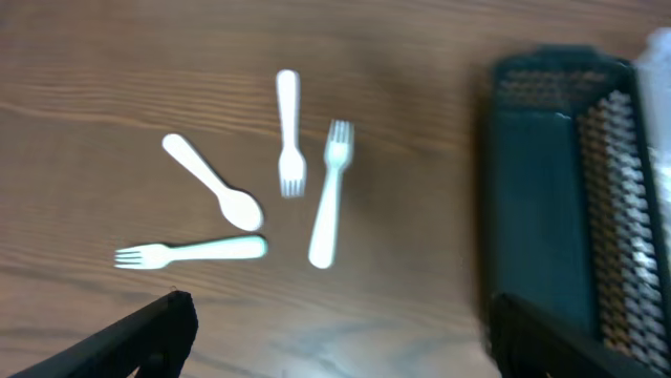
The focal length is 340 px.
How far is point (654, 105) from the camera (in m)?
0.289
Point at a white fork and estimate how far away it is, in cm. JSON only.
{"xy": [291, 161], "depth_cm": 38.7}
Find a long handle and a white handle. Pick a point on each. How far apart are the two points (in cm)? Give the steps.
Long handle: at (325, 232), depth ≈ 36.3 cm
White handle: at (287, 79), depth ≈ 41.6 cm
Difference in the image plane ≈ 18.7 cm
Depth difference = 41.6 - 36.3 = 5.3 cm
Distance = √(difference in the image plane² + depth difference²) = √(18.7² + 5.3²) = 19.4 cm
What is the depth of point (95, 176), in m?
0.404
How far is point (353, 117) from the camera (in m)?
0.397
